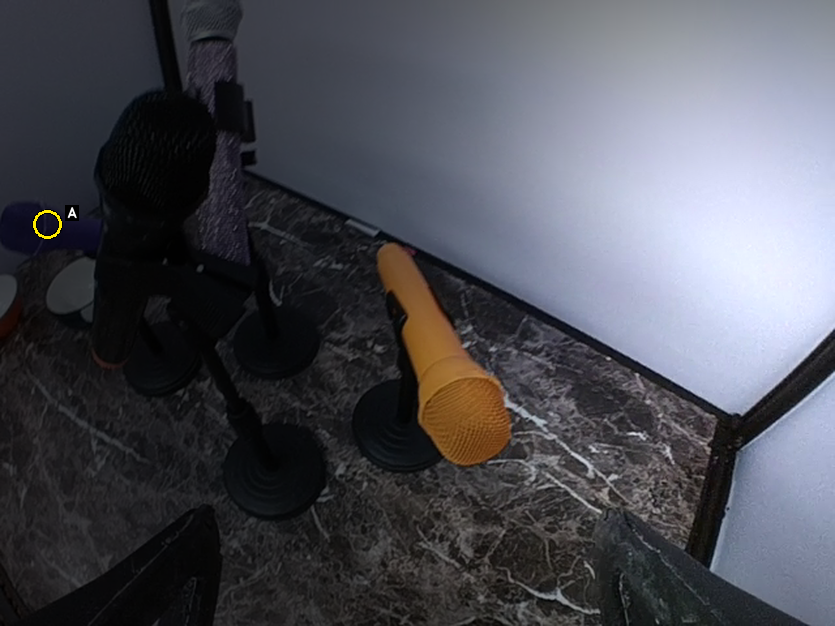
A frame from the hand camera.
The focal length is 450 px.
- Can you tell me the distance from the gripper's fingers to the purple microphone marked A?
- 34.6 centimetres
